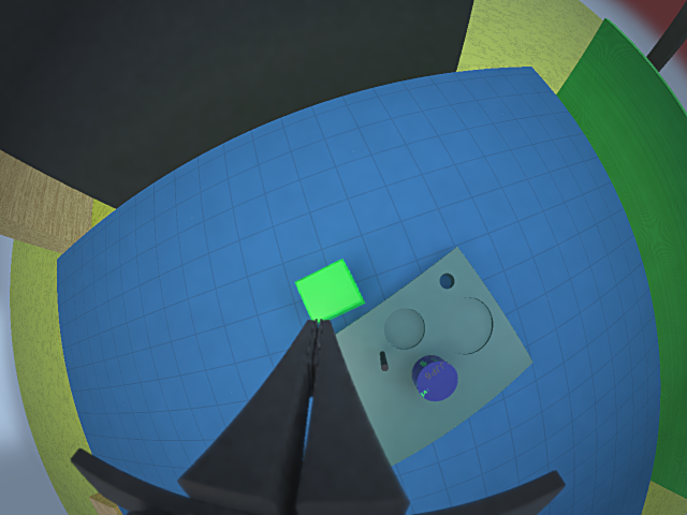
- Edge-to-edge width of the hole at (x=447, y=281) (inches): 0.6
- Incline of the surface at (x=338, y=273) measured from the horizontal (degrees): 0
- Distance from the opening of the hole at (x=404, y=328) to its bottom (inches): 0.2
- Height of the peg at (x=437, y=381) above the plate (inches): 1.2
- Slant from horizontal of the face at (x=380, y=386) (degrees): 0
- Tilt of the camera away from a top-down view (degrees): 13
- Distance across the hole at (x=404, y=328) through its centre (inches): 1.4
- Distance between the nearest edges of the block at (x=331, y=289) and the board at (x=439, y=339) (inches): 0.3
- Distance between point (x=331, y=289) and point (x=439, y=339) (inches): 4.2
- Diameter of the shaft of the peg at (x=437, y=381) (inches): 1.3
